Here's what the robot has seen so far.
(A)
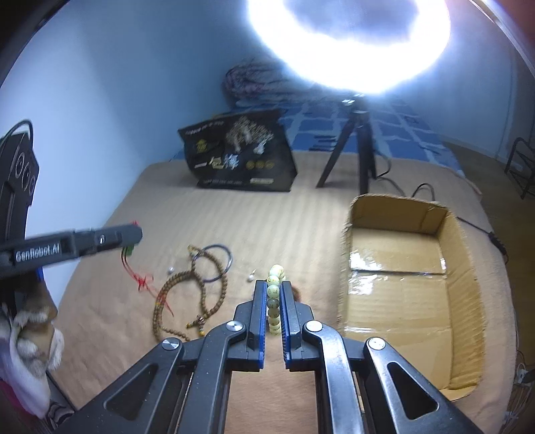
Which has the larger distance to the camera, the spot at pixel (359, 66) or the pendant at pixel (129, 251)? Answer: the spot at pixel (359, 66)
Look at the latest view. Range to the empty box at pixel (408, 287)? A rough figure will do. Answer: approximately 22 centimetres
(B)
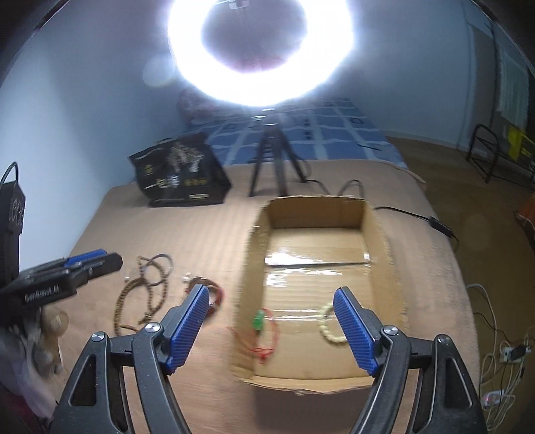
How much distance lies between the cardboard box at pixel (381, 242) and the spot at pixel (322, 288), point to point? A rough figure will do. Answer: approximately 10 centimetres
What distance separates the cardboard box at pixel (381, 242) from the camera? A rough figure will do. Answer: approximately 24 centimetres
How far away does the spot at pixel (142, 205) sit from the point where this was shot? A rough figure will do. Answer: approximately 50 centimetres
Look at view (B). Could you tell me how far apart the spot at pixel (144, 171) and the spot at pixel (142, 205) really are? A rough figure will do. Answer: approximately 12 centimetres
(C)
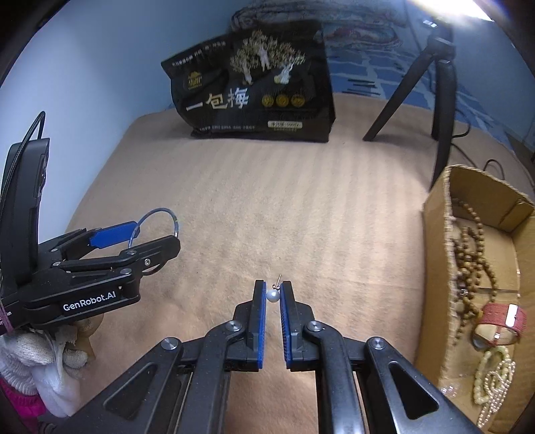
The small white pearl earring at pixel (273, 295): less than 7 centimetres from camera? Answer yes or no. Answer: no
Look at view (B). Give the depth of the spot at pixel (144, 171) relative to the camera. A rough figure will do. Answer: approximately 43 centimetres
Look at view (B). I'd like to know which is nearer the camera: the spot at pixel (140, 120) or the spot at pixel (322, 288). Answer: the spot at pixel (322, 288)
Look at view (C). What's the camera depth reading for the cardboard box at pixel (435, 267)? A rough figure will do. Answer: approximately 12 centimetres
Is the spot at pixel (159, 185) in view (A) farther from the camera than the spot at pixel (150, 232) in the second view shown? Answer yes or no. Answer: yes
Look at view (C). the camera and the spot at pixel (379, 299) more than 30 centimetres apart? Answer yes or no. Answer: no
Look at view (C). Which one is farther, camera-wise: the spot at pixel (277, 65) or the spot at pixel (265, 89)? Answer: the spot at pixel (265, 89)
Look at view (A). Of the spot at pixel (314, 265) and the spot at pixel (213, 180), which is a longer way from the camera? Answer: the spot at pixel (213, 180)
